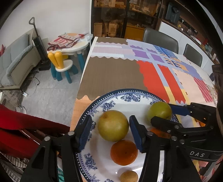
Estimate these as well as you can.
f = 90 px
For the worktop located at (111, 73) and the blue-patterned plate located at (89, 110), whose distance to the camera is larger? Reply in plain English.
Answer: Checking the worktop located at (111, 73) against the blue-patterned plate located at (89, 110), the farther from the camera turns out to be the worktop.
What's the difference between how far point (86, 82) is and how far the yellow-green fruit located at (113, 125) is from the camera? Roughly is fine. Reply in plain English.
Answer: The distance from the camera to point (86, 82) exceeds that to the yellow-green fruit located at (113, 125) by 10 cm.
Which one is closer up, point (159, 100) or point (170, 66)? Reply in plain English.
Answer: Of point (159, 100) and point (170, 66), the shallower in depth is point (159, 100).
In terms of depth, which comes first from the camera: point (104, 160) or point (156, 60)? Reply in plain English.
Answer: Between point (104, 160) and point (156, 60), the one more in the foreground is point (104, 160).
